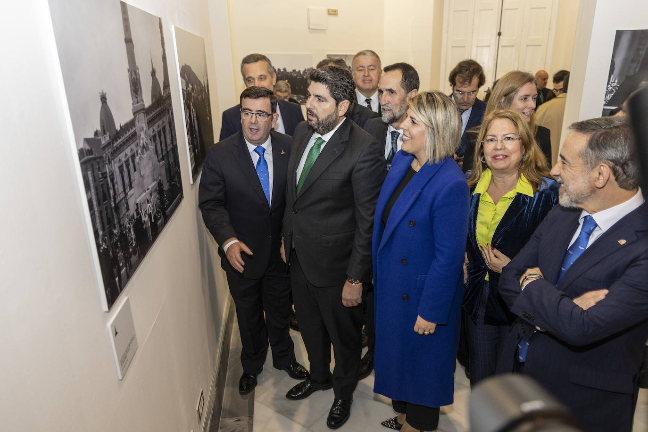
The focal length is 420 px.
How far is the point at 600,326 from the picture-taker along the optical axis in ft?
4.98

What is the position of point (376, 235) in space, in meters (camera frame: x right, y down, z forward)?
(0.31, 0.12, 2.47)

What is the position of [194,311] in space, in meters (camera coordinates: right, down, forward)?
(-0.82, 0.61, 2.67)

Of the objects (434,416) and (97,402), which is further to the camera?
(434,416)

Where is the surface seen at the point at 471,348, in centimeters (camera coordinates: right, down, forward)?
(92, 82, 261)

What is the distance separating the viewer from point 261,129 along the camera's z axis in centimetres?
286

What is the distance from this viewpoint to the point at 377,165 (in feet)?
8.37

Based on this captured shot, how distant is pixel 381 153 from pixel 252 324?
1668mm

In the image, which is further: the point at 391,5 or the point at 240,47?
the point at 391,5

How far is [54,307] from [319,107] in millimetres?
1890

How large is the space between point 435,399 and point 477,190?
50.2 inches

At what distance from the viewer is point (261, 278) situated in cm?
318

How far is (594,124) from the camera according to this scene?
5.57 feet

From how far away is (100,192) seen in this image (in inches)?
49.9

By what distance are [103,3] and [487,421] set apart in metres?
1.57

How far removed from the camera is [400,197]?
7.53ft

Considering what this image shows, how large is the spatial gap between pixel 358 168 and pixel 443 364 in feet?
4.12

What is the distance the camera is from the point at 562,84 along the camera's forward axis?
21.5 feet

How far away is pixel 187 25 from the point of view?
3.10 metres

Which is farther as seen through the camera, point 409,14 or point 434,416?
point 409,14

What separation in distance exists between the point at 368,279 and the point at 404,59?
6388 mm

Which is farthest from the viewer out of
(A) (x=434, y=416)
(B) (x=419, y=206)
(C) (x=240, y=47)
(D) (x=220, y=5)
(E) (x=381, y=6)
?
(E) (x=381, y=6)

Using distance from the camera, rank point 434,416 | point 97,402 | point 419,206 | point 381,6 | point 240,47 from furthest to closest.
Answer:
point 381,6 → point 240,47 → point 434,416 → point 419,206 → point 97,402
